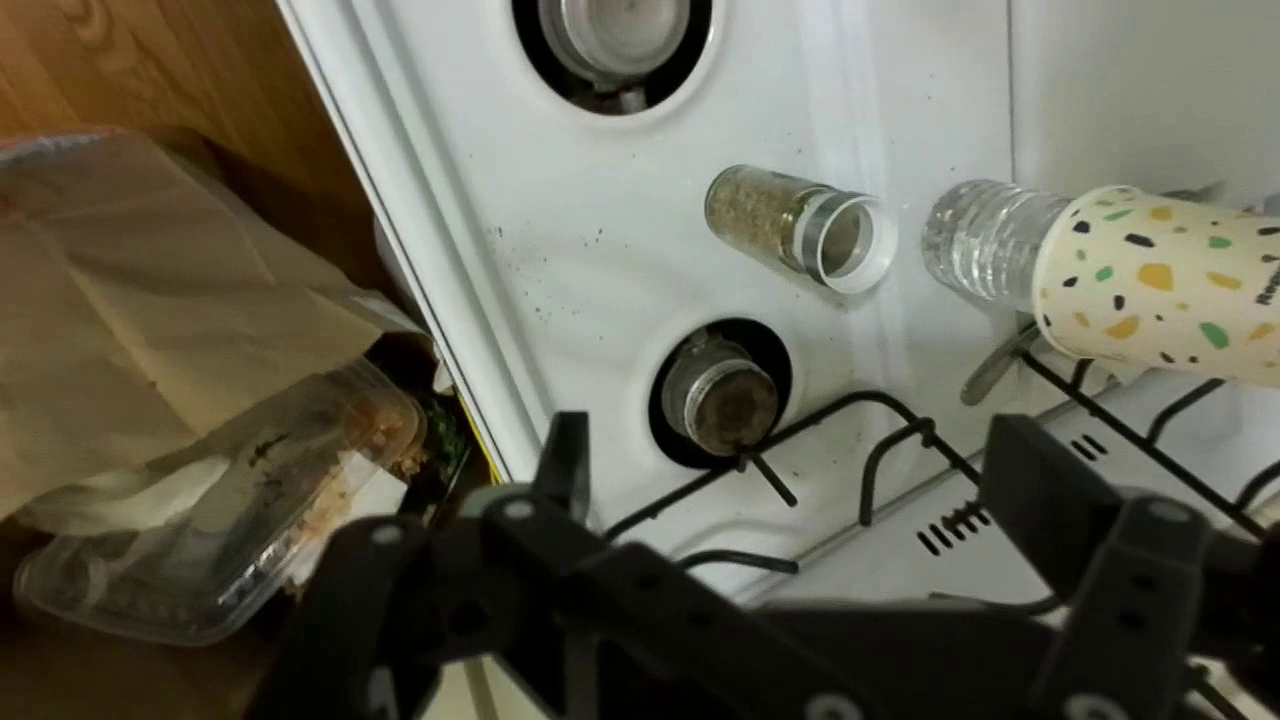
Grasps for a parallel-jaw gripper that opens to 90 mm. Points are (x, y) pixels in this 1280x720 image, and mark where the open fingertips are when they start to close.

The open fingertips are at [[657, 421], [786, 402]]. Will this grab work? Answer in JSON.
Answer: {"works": true}

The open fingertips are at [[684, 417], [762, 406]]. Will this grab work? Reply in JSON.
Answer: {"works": false, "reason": "too_narrow"}

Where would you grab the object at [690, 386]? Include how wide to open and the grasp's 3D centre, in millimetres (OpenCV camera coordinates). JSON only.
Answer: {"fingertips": [[685, 457], [767, 349]], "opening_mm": 83, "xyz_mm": [50, 25, 450]}

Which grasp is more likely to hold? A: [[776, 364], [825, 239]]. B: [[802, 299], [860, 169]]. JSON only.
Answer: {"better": "B", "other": "finger_hits_object"}

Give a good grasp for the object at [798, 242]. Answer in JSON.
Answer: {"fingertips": [[796, 297], [841, 163]]}

